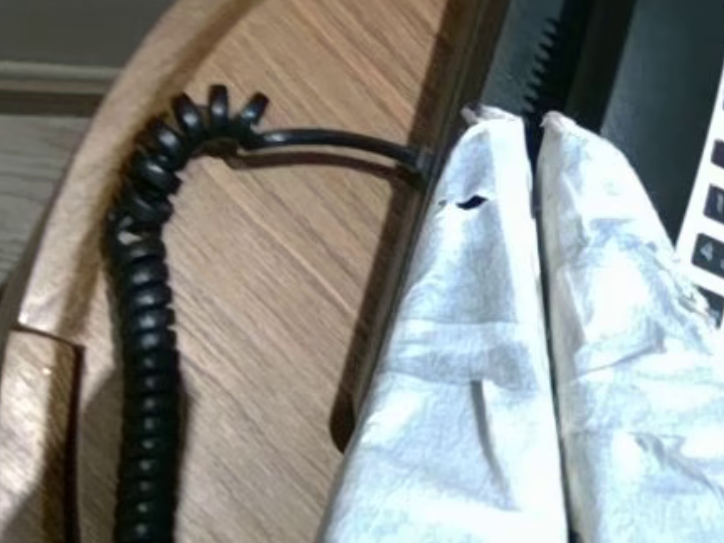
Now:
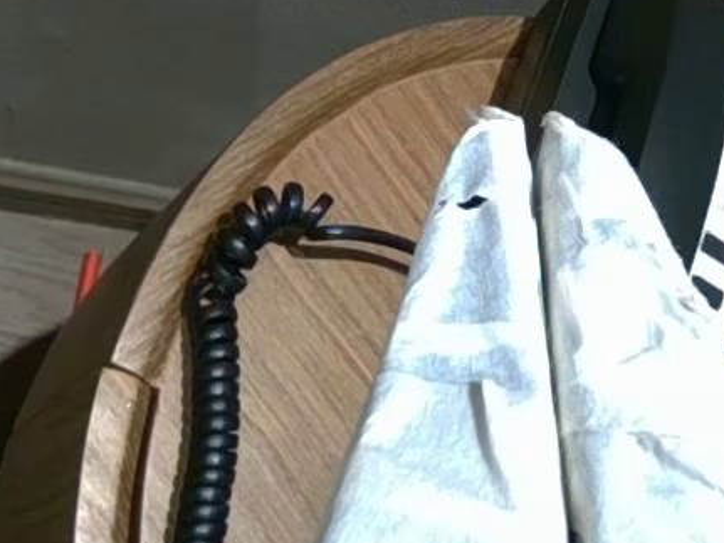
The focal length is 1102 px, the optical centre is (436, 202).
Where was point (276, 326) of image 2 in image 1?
[221, 254]
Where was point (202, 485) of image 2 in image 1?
[141, 456]
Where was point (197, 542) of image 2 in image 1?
[140, 523]
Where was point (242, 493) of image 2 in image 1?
[197, 454]
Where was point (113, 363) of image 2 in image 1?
[22, 325]
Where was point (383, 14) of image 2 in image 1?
out of view
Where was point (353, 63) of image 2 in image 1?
out of view
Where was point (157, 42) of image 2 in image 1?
out of view
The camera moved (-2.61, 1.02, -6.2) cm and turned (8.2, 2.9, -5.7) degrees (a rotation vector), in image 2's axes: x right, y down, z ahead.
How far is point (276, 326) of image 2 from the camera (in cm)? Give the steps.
Same point in image 1: (221, 254)
Lens distortion: small
Without the rotation = (221, 254) rotated by (-8.2, -2.9, 5.7) degrees = (146, 390)
Shift in x = 146 − 276 = -130 px
Pixels from centre = 146 − 436 = -290 px
Depth = (focal length × move right − pixels from centre × move ahead) / shift = (1102 × (-2.61) − (-290) × (-6.2)) / (-130) = (-2876.22 − 1798) / (-130) = -4674.22 / (-130) = 36.0 cm
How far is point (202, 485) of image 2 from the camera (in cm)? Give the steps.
Same point in image 1: (141, 456)
Lens distortion: small
Without the rotation = (141, 456) rotated by (-8.2, -2.9, 5.7) degrees = (33, 598)
Shift in x = 33 − 202 = -169 px
Pixels from centre = 33 − 436 = -403 px
Depth = (focal length × move right − pixels from centre × move ahead) / shift = (1102 × (-2.61) − (-403) × (-6.2)) / (-169) = (-2876.22 − 2498.6) / (-169) = -5374.82 / (-169) = 31.8 cm
